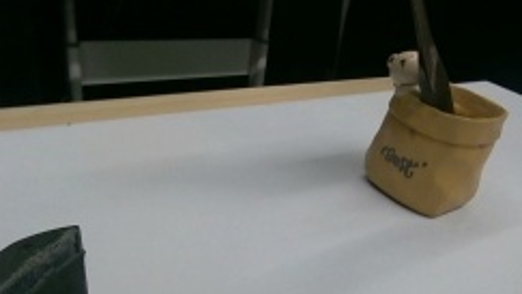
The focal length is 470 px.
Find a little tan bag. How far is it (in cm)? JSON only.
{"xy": [432, 144], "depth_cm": 31.3}
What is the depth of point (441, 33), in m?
1.603
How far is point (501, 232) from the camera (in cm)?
33.9
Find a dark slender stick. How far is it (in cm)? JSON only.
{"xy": [432, 74], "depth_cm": 29.1}
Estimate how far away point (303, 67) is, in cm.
252.3
